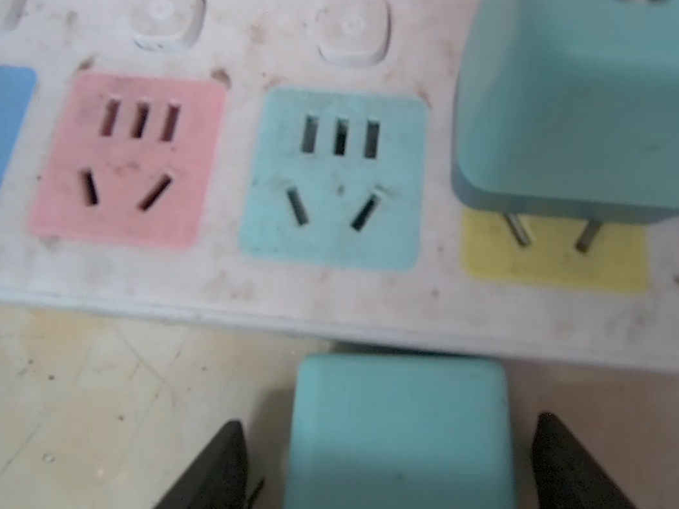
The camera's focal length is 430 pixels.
sideways move to the long white power strip at pixel x=268, y=24	24 millimeters left
wrist frame vert delta from the tool axis to the long white power strip at pixel x=268, y=24	77 millimeters up
